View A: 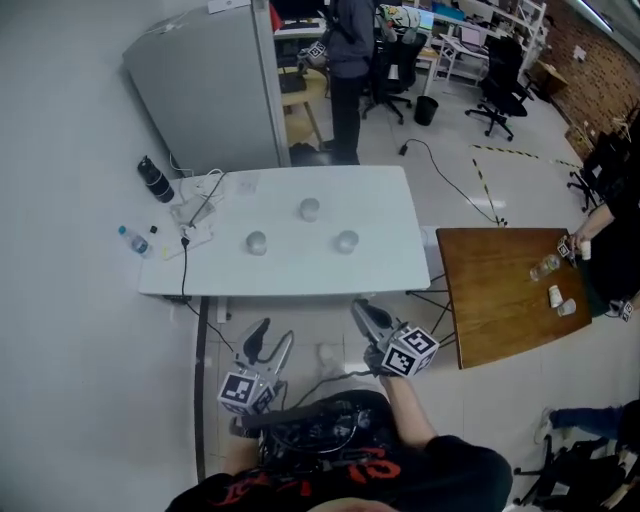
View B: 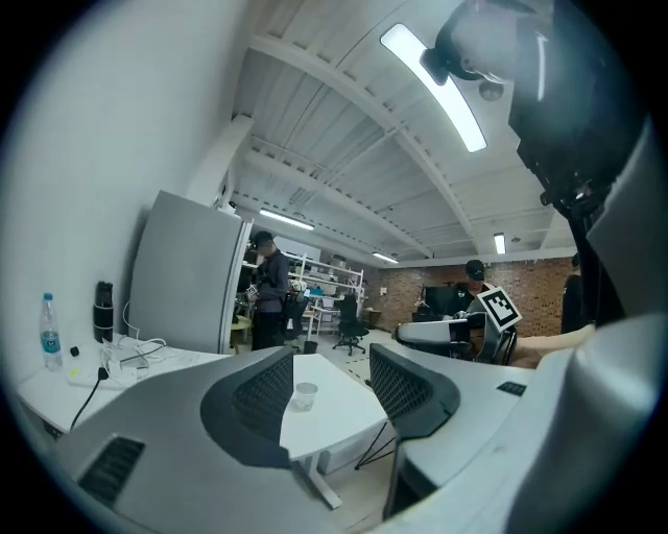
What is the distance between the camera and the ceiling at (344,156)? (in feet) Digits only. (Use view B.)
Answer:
6.3
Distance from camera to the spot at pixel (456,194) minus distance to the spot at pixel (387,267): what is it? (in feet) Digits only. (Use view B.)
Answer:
-11.6
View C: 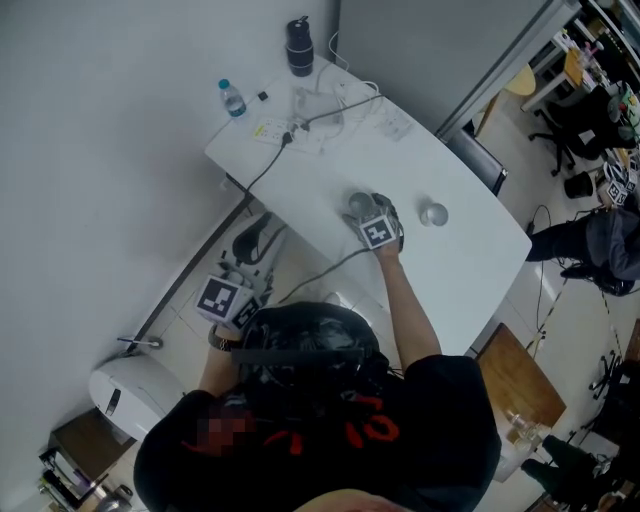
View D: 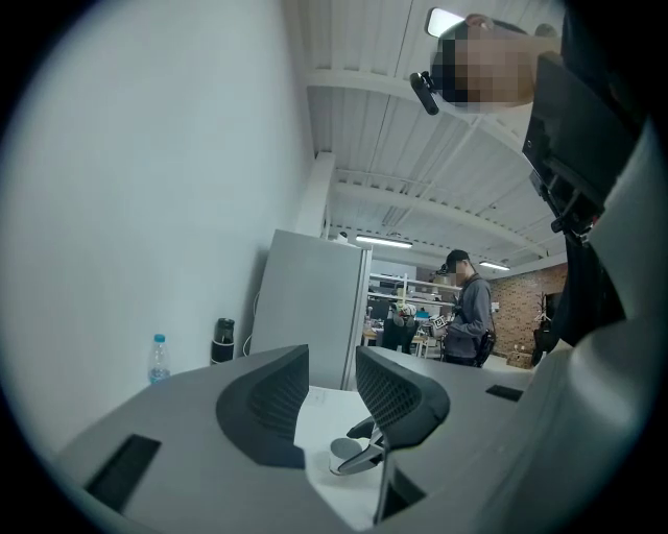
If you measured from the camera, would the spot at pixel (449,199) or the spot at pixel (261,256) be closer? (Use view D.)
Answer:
spot at pixel (261,256)
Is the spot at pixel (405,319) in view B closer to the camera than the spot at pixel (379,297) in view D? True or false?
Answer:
false
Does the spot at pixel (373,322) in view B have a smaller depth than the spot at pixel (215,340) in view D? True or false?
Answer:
false
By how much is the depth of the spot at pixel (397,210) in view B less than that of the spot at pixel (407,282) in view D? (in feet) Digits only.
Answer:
1.9
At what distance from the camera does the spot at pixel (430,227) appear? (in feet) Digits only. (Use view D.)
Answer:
10.0
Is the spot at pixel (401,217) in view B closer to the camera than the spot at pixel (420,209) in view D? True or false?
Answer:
false
